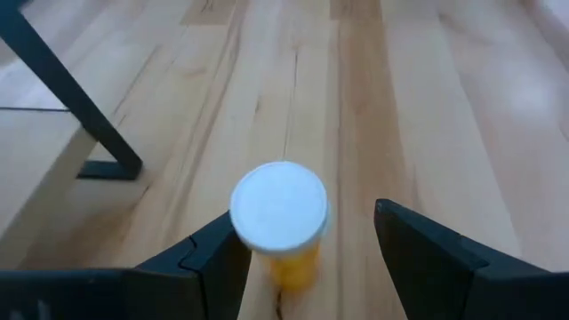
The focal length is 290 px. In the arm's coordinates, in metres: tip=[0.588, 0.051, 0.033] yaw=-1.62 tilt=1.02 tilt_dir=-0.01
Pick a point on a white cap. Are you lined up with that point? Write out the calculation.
White cap: at (278, 213)
Going straight down, the gripper lands at: (313, 213)
Error right in the picture ≈ -0.010 m
Error up in the picture ≈ -0.017 m
Picture right, in the arm's axes = (cos(yaw), sin(yaw)) = (cos(-1.62), sin(-1.62)) = (-0.049, -0.999)
Picture up, in the arm's axes = (-sin(yaw), cos(yaw)) = (0.999, -0.049)
Move = error right × picture right + error up × picture up = -0.010 × (-0.049, -0.999) + (-0.017) × (0.999, -0.049) = (-0.016, 0.011) m
Goal = tip + move = (0.588, 0.051) + (-0.016, 0.011) = (0.572, 0.062) m
Distance to move = √((-0.016)² + 0.011²) = 0.019 m
Lined up (within 0.02 m)? 0.019 < 0.02, so yes
